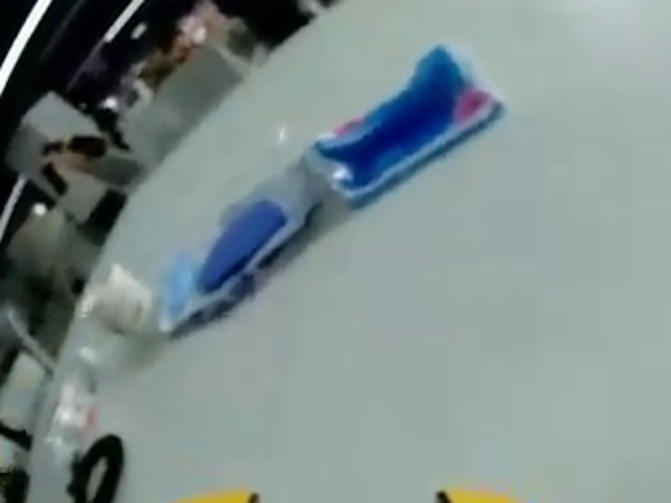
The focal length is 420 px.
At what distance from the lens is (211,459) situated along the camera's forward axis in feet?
0.782

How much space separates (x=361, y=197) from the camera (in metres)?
0.290

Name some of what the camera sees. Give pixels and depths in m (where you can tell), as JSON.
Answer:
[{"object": "blue-and-pink flat pack", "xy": [405, 127], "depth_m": 0.293}, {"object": "blue packet", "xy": [229, 257], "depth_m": 0.362}, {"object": "coil", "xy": [95, 483]}]

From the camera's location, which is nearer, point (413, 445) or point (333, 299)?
point (413, 445)

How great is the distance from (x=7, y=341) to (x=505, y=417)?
522.9cm

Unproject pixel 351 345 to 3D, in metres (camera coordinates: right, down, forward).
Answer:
(0.009, 0.050, 0.220)

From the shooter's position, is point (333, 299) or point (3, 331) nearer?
point (333, 299)

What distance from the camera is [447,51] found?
10.49 inches

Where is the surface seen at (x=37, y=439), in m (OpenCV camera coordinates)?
(-0.591, 0.347, 0.618)

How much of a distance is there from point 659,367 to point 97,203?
3713mm

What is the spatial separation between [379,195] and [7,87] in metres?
5.129

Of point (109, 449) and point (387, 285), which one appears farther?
point (109, 449)

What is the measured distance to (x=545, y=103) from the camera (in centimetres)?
23.0

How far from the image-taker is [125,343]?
48.2cm

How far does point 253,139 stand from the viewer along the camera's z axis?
57.6 cm

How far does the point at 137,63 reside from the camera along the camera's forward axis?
3.203 m

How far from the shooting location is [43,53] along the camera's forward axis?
3.469 metres

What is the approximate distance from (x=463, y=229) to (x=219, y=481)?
0.204 meters
